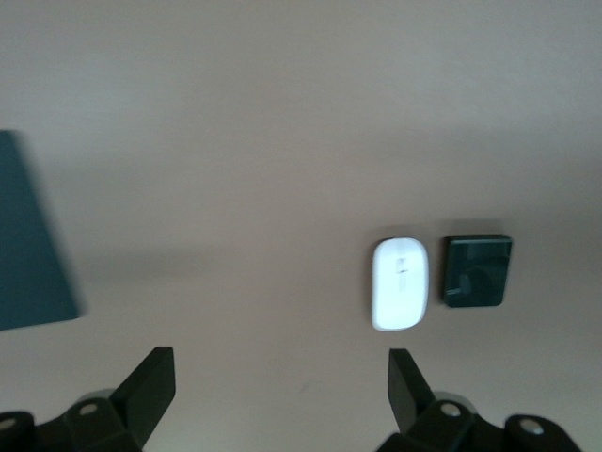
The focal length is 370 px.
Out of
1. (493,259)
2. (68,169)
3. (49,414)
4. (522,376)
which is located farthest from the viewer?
(522,376)

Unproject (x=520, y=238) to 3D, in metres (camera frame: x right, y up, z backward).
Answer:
(0.250, -0.010, -0.418)

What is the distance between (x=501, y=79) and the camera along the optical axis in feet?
1.208

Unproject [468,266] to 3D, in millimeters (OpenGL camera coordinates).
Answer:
(186, -40, -409)

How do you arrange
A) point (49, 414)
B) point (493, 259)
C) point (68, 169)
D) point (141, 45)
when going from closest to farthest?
point (141, 45) < point (68, 169) < point (493, 259) < point (49, 414)

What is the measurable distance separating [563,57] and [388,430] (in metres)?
0.479

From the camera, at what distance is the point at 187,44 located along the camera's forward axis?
0.340m

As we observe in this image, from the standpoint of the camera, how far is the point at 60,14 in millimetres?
326

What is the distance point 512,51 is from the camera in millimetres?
362

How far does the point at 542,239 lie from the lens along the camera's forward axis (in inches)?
16.55

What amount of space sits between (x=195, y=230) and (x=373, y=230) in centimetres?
19.4

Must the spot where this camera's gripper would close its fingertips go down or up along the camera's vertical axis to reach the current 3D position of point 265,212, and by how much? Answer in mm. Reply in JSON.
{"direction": "up", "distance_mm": 81}

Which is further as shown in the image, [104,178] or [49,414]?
[49,414]

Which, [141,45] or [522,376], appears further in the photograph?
[522,376]

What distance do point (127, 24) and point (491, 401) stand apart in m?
0.603

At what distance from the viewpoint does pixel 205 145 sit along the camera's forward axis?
36.5cm

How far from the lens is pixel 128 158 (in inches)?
14.31

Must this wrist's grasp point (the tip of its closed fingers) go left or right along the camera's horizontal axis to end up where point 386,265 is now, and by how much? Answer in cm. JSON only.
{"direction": "right", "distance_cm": 9.8}

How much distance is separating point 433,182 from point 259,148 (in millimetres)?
189

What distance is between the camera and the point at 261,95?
35.6cm

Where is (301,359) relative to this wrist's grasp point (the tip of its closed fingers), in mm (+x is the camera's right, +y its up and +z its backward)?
(7, -94, -277)

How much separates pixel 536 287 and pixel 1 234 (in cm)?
60.2

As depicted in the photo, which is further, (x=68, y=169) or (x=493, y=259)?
(x=493, y=259)

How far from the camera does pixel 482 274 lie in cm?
41.3

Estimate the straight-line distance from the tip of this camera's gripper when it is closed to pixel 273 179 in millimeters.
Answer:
245

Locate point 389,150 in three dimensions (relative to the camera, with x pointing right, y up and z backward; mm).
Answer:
(90, 83, -380)

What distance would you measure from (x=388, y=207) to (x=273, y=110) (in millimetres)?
158
